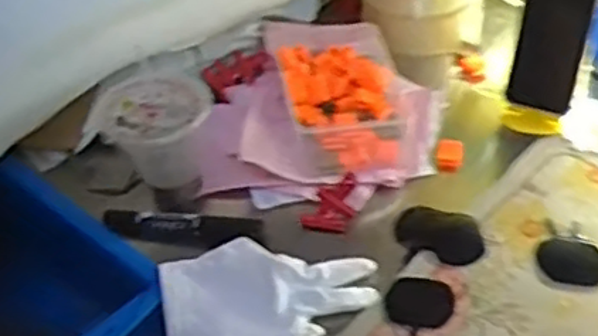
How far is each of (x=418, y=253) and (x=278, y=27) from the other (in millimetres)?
325

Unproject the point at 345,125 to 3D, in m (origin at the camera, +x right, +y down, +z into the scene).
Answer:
(0.043, -0.039, 0.742)

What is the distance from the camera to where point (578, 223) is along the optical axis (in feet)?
2.240

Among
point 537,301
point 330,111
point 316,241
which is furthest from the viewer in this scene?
point 330,111

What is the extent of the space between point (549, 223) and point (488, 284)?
0.091m

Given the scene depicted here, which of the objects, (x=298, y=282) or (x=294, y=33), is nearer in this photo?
(x=298, y=282)

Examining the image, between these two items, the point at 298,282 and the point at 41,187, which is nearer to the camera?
the point at 298,282

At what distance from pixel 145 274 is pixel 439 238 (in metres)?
0.246

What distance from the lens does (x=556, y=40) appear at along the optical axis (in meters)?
0.761

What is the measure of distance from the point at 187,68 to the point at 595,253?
0.426 m

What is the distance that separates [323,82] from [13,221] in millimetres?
319

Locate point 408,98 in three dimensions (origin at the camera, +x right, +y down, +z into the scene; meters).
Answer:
(0.111, -0.070, 0.802)

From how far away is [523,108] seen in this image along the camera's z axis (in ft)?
2.584

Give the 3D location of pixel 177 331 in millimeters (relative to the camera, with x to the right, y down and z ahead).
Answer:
(-95, 129, 636)

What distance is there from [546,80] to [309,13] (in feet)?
0.911

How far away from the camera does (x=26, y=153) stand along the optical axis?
0.757 meters

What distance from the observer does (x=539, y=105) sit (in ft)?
2.569

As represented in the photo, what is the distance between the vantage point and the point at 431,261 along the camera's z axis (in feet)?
2.156

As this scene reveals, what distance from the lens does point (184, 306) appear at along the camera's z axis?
659 mm

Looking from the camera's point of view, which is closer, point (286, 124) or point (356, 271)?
point (356, 271)

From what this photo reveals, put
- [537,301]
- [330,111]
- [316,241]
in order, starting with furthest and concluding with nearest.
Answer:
[330,111] → [316,241] → [537,301]

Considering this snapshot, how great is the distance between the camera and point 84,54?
70.8 cm

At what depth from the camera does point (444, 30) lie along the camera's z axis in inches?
34.56
